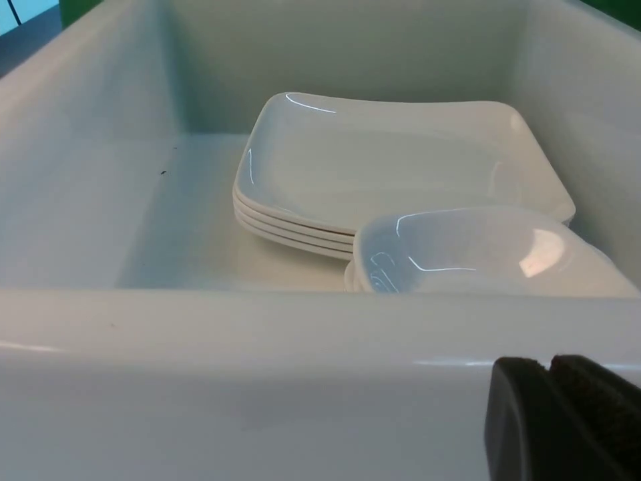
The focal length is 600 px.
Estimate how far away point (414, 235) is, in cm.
32.5
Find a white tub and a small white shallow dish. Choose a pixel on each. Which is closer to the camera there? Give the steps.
White tub: pixel (211, 381), depth ≈ 15.0 cm
Small white shallow dish: pixel (479, 249), depth ≈ 32.8 cm
Depths: 15.0 < 32.8
Closer: white tub
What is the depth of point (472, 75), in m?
0.590
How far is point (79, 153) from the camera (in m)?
0.361
